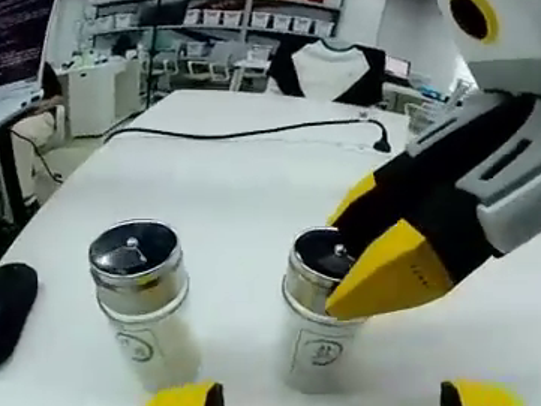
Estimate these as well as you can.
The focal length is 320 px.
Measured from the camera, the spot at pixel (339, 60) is 120.0 cm away.
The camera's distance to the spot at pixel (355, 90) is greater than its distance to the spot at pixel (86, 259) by 93.7 cm.
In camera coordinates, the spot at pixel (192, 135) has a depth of 55.4 cm.
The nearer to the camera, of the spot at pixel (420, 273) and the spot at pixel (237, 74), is the spot at pixel (420, 273).
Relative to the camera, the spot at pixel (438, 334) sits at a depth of 19.8 cm.
